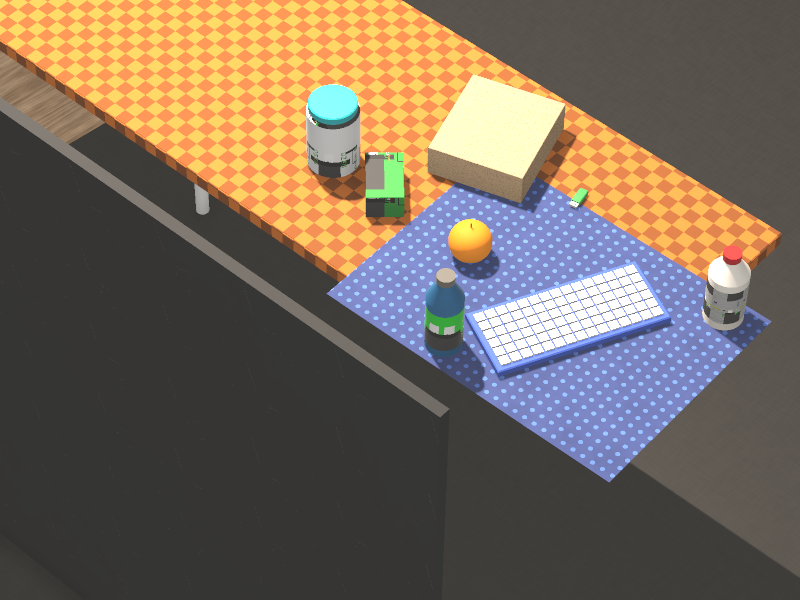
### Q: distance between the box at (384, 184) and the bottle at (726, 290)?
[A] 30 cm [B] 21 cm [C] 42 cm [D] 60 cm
D

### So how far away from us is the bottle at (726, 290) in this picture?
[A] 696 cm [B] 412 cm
B

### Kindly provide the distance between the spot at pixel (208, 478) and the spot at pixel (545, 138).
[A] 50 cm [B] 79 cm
B

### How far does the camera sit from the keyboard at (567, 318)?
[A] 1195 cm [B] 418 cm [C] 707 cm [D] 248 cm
B

